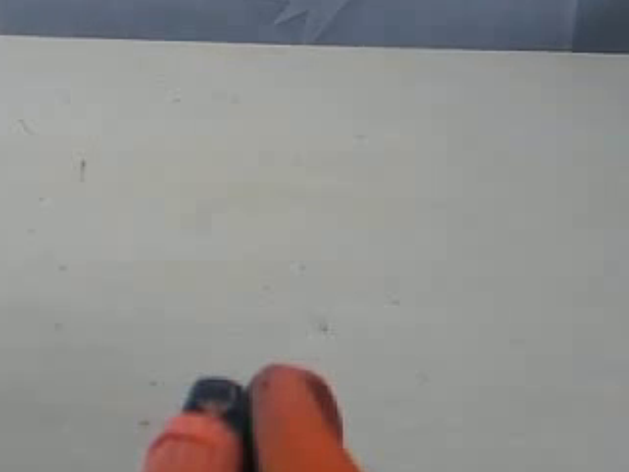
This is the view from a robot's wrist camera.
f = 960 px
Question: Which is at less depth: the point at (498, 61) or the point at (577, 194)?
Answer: the point at (577, 194)

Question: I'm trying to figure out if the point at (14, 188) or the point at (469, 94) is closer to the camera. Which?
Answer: the point at (14, 188)

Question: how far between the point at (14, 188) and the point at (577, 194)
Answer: about 30.1 cm

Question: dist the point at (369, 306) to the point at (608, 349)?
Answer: about 10.3 cm

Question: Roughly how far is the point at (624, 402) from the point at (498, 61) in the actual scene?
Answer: about 32.8 cm

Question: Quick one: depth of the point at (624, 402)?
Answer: about 40.2 cm

